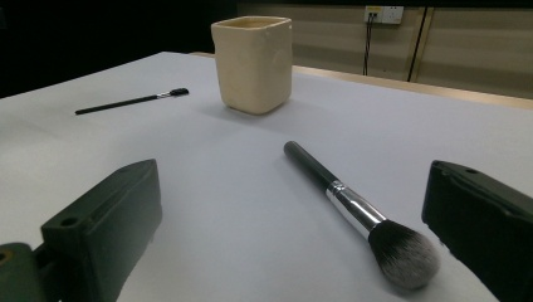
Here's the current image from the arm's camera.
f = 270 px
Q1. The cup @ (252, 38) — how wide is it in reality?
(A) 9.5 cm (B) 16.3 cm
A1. (A)

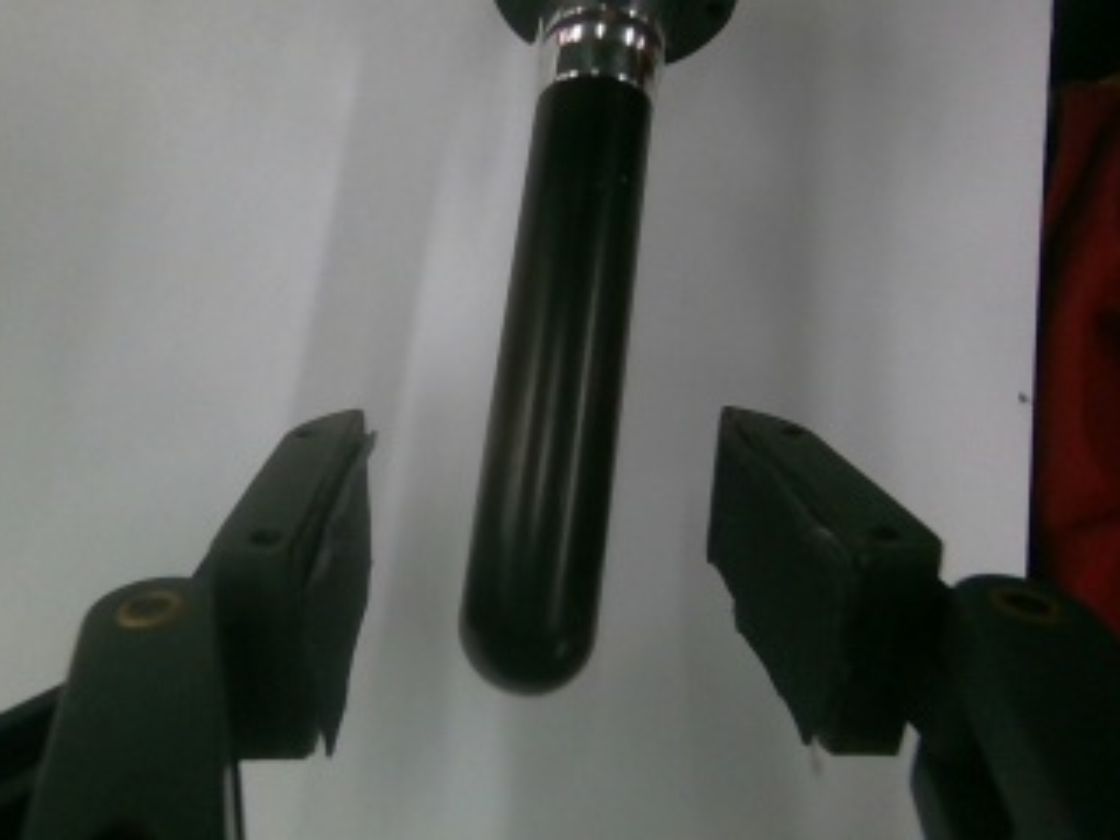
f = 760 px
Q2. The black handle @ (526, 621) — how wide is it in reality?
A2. 1.5 cm

